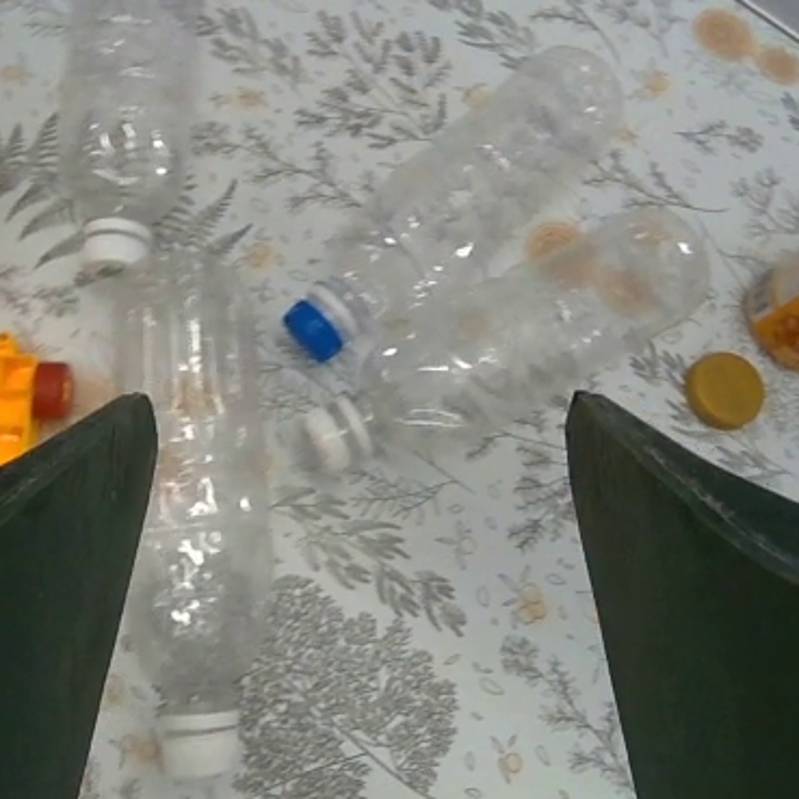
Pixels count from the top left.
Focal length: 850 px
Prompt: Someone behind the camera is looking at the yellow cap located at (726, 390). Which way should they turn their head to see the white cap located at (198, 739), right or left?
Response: Left.

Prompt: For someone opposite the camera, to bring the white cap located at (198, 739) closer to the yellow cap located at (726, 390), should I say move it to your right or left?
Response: Left.

